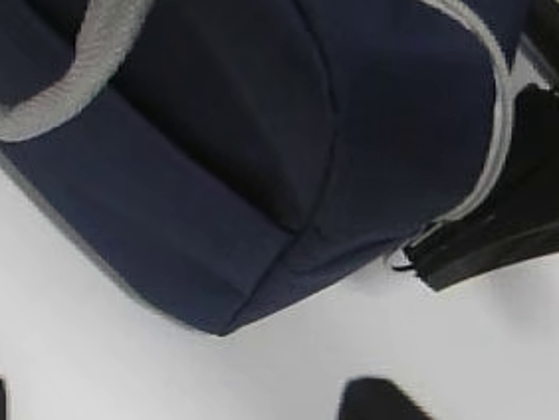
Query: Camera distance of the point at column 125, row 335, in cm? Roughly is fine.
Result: 35 centimeters.
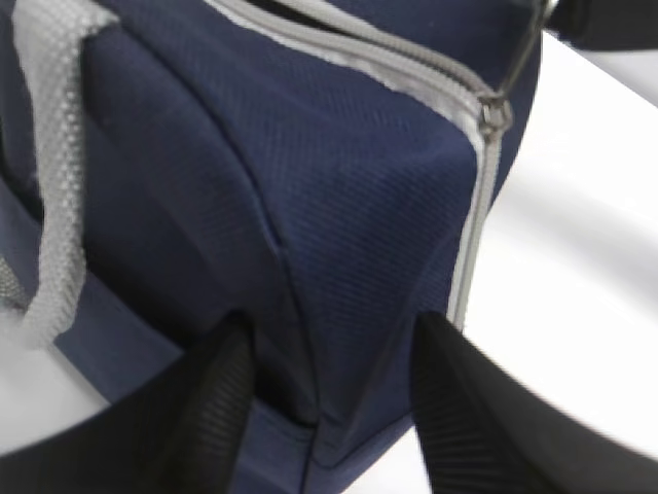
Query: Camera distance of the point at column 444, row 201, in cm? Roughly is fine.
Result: 10 centimeters.
